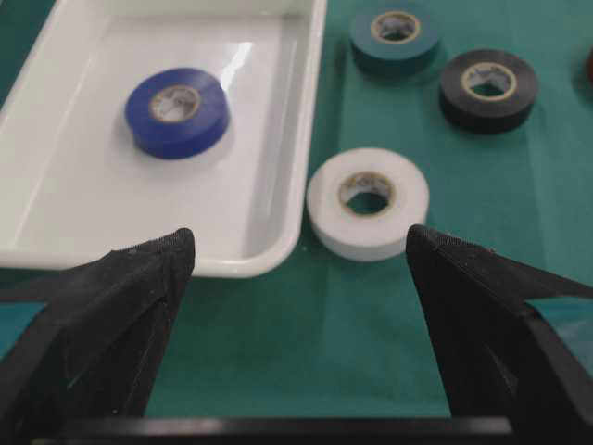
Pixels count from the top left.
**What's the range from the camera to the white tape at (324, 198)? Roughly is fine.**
roughly 373 millimeters

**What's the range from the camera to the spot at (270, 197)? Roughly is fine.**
roughly 401 millimeters

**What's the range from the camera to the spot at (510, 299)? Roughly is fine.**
roughly 104 millimeters

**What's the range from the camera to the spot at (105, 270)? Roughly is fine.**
roughly 121 millimeters

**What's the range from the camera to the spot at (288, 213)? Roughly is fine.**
roughly 345 millimeters

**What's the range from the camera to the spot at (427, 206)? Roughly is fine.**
roughly 362 millimeters

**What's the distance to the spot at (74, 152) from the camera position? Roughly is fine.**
roughly 442 millimeters

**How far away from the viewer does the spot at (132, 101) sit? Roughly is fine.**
roughly 432 millimeters

